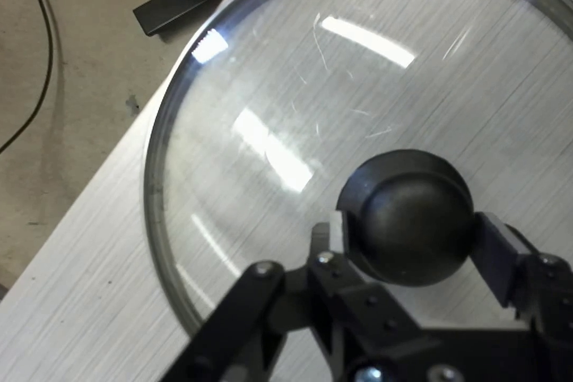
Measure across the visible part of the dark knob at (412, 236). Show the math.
Physical span ≈ 5.9 cm
Opposite edges: (391, 151), (424, 285)
Apparent span = √((424 − 391)² + (285 − 151)²) = 138 px
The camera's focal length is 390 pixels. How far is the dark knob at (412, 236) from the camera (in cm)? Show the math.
Distance = focal length × physical span / apparent span = 390 × 5.9 / 138 = 16.7 cm
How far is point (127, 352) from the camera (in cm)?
21.7
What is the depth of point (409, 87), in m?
0.196
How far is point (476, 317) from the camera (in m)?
0.214
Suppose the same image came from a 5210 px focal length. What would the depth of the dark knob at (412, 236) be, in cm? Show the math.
Distance = focal length × physical span / apparent span = 5210 × 5.9 / 138 = 222.7 cm
